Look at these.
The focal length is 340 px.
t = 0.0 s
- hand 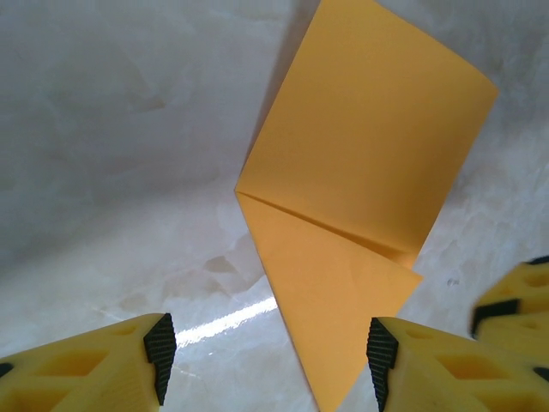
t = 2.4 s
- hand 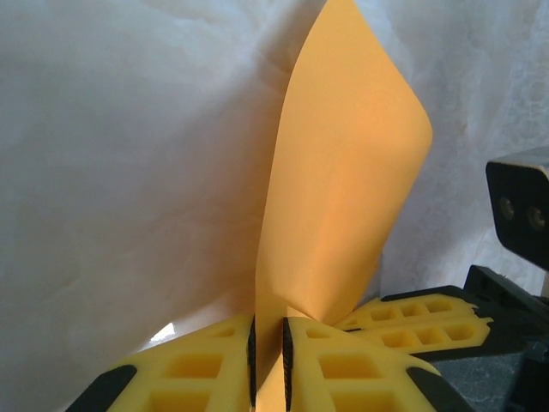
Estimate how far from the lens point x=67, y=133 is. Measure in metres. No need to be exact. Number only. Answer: 0.07
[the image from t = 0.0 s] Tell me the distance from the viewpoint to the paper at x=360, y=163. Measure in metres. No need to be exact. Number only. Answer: 0.17
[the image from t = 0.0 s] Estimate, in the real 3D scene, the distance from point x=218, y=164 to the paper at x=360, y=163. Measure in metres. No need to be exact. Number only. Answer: 0.07
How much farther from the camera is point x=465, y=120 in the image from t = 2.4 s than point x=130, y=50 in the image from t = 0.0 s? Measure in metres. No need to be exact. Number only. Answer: 0.09
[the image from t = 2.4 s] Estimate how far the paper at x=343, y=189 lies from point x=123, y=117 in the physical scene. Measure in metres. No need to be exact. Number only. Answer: 0.09
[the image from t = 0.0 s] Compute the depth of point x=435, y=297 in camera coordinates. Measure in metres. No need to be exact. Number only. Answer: 0.23
